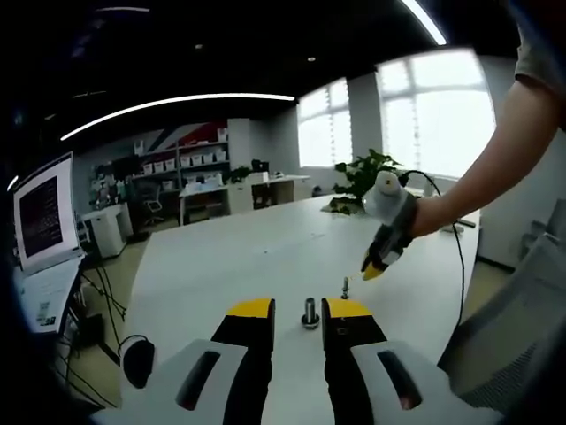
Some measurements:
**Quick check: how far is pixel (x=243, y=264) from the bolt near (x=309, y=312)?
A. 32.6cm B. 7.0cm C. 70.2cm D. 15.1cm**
A

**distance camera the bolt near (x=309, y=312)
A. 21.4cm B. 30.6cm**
B

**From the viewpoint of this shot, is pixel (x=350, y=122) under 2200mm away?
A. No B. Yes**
A

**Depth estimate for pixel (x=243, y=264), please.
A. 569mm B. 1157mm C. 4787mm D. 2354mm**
A

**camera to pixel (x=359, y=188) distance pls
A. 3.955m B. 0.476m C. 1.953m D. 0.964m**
D

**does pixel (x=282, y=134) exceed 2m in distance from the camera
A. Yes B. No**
A

